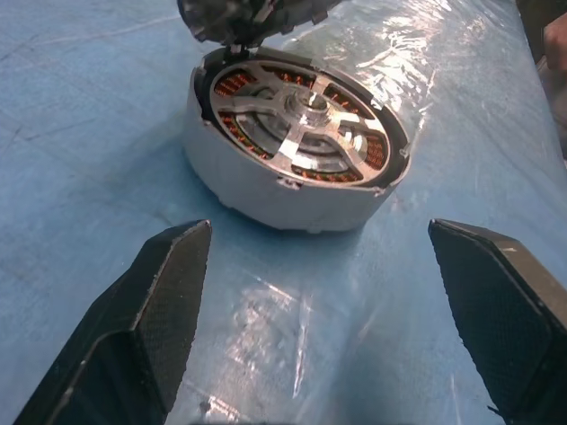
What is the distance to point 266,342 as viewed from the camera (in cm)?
11.0

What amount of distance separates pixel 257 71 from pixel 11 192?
0.338ft

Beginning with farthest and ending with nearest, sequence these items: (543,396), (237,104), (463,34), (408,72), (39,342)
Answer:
1. (463,34)
2. (408,72)
3. (237,104)
4. (39,342)
5. (543,396)

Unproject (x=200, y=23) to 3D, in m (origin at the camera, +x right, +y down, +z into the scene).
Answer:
(-0.031, -0.071, 0.132)

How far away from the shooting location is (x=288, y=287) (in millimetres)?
126

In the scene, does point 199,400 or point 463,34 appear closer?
point 199,400

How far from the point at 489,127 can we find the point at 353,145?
19.7 cm

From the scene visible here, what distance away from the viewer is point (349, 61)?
0.273 metres

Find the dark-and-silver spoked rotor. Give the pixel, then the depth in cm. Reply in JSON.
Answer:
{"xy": [305, 131], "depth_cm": 13.6}

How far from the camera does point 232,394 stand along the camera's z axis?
3.86 inches

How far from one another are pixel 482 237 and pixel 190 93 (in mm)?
104

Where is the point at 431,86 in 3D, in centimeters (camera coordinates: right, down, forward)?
(12.4, -10.5, 29.5)

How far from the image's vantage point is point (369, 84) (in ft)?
0.850

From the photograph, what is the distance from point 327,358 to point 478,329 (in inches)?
1.97

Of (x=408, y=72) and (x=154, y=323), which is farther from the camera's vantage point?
(x=408, y=72)

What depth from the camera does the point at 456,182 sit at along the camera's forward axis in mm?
209

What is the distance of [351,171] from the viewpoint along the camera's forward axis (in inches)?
5.24

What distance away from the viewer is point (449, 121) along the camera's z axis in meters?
0.262
